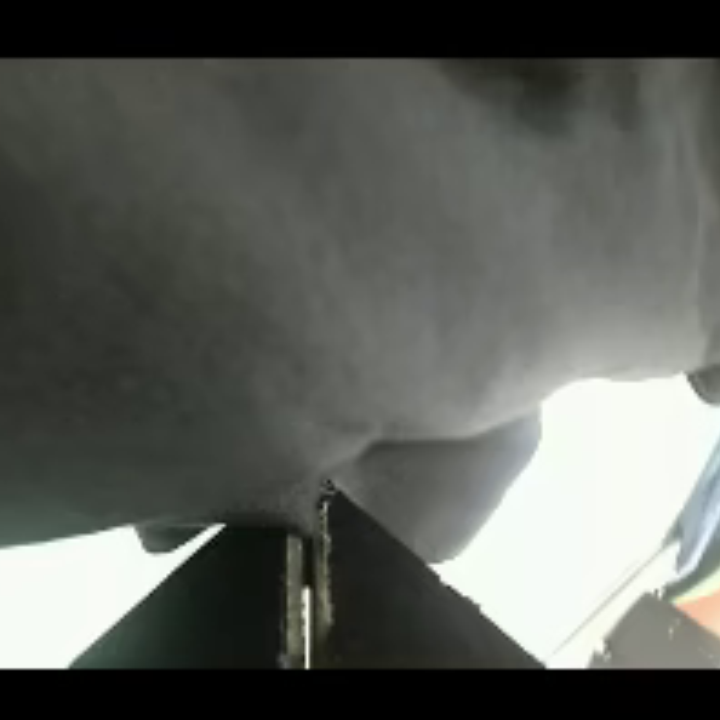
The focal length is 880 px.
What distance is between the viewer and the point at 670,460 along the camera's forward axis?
561mm

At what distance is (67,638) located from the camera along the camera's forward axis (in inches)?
6.97

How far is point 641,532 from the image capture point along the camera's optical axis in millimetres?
607

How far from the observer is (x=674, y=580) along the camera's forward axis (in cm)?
74.0

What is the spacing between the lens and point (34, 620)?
0.167 meters

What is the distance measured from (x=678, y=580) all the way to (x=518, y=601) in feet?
1.176

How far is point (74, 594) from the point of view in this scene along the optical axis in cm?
17.3

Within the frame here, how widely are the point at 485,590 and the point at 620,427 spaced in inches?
4.19

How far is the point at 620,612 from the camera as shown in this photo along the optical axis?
25.88 inches

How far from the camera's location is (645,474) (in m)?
0.524

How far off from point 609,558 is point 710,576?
222 mm

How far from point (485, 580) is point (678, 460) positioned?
0.815 ft

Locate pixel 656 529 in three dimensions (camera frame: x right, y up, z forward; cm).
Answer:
(21.4, -12.3, 63.9)

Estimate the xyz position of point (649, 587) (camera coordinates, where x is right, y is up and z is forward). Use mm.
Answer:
(227, -179, 694)

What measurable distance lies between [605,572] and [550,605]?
3.56 inches

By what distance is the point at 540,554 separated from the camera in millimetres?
431

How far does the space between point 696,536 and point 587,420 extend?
380 mm

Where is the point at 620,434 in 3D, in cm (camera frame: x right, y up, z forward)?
(12.8, -3.7, 43.6)
